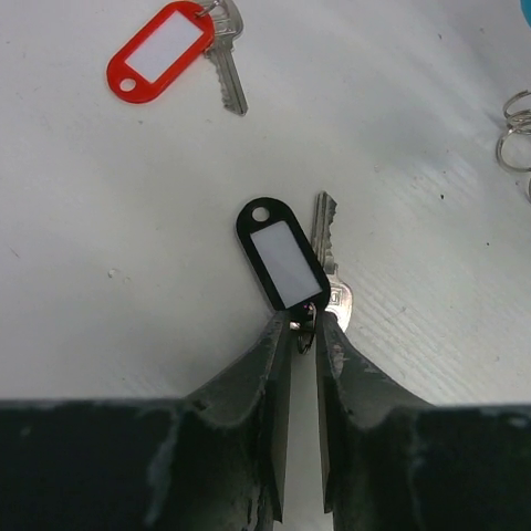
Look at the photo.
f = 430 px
Splitting the photo down the middle, which half would be wrong to throw away if the red-tagged key at (178, 33) is needed, right or left?

Left

From the camera's view, is the claim 'the black-tagged key at (282, 257) is not left of the red-tagged key at (178, 33)' mistaken?

No

With pixel rows counted downward from the top edge, which has the smaller row number, the red-tagged key at (178, 33) or the black-tagged key at (282, 257)?

The red-tagged key

In image coordinates where y increases downward, which object has the bigger y value: the red-tagged key at (178, 33) or the black-tagged key at (282, 257)?

The black-tagged key

